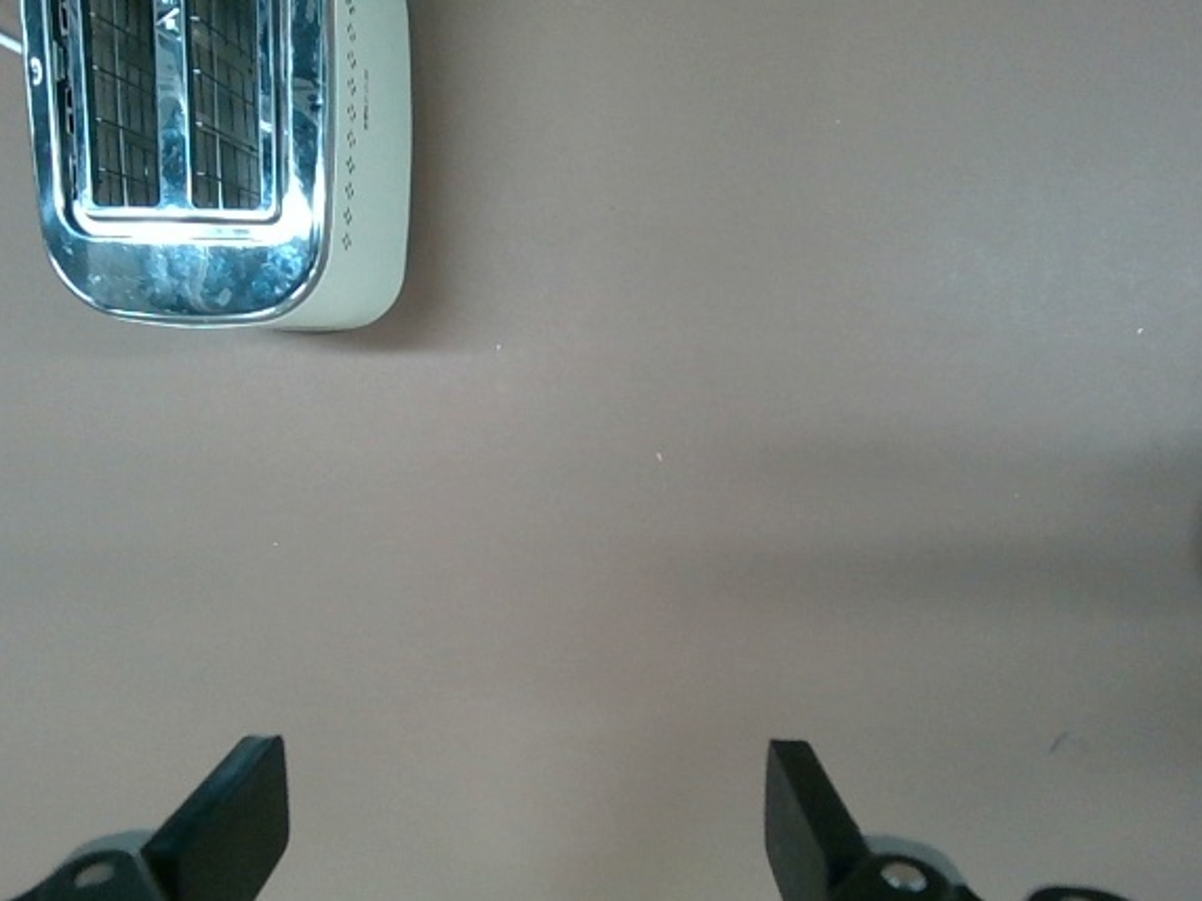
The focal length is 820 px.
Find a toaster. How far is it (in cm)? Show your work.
Position in the image: (215, 148)
Endpoints: (32, 149), (411, 149)
Apparent span = 411 − 32 = 379 px
Real span ≈ 20.9 cm
Depth = focal length × real span ÷ apparent span = 820 × 20.9 ÷ 379 = 45.2 cm
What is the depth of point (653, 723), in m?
0.622
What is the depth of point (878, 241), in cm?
55.7
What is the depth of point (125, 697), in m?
0.643
